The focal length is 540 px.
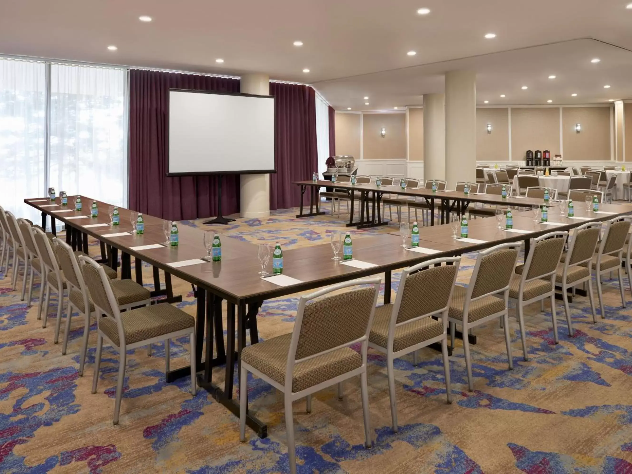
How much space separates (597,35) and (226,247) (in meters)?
6.14

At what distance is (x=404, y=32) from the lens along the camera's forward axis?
23.4 ft

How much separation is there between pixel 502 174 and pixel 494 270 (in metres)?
11.7

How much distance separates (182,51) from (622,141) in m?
13.5

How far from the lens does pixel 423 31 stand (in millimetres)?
7076

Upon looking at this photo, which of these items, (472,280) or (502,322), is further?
(502,322)

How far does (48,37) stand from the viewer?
753 cm

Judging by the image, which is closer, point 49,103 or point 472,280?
point 472,280

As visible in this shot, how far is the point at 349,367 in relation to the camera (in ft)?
8.22

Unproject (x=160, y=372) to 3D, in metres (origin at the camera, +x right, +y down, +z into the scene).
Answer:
(-0.99, 0.86, 3.48)

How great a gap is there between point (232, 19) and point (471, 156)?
5814 millimetres

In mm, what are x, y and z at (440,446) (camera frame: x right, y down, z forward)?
(581, 982, 2521)

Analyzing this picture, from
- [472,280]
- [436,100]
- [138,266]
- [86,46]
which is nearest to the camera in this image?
[472,280]

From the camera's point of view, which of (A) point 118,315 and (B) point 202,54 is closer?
(A) point 118,315

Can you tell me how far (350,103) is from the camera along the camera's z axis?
1620cm

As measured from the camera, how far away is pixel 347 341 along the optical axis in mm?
2444

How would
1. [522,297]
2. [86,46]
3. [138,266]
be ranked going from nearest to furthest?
1. [522,297]
2. [138,266]
3. [86,46]

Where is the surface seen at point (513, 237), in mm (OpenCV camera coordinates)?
(1535, 5, 4181)

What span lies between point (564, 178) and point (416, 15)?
7419 mm

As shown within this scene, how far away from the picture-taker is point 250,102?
35.5ft

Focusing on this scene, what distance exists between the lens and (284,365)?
7.88ft

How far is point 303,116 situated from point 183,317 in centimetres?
1047

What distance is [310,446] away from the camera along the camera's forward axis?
2.55 meters
